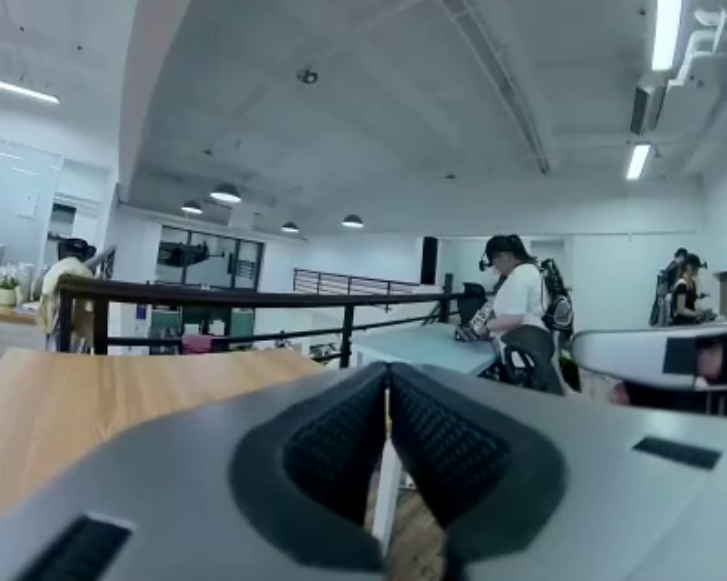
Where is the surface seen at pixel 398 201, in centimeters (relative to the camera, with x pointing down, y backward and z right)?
(-200.2, -590.9, 78.0)

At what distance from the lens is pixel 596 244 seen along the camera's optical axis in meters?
3.833

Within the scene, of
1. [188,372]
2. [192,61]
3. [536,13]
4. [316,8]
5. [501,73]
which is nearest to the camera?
[188,372]

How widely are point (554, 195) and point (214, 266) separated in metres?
8.085

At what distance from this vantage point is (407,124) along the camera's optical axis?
11.692 ft

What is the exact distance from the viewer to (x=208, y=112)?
347.3 cm

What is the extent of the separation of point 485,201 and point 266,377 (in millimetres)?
5159

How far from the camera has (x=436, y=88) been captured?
8.733 feet

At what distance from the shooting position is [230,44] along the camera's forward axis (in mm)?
2121

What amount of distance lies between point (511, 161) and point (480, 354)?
4.253 m

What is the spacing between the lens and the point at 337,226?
6.975 m

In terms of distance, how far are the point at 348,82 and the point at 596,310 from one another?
535.6cm

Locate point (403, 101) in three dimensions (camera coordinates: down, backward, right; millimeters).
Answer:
(-2447, -2979, 511)

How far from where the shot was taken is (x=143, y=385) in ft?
2.425

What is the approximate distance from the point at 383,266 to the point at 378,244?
54.6 cm

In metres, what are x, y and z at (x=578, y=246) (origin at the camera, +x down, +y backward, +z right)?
(-0.605, -4.036, 3.800)

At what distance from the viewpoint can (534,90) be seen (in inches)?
84.91

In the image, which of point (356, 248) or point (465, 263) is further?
point (356, 248)

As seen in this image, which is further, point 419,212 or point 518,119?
point 419,212

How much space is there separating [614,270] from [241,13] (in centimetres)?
640.6

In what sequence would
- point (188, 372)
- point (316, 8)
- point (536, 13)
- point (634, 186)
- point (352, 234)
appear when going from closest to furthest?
point (188, 372), point (536, 13), point (316, 8), point (634, 186), point (352, 234)

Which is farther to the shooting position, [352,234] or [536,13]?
[352,234]

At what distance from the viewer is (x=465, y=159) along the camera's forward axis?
14.414 ft
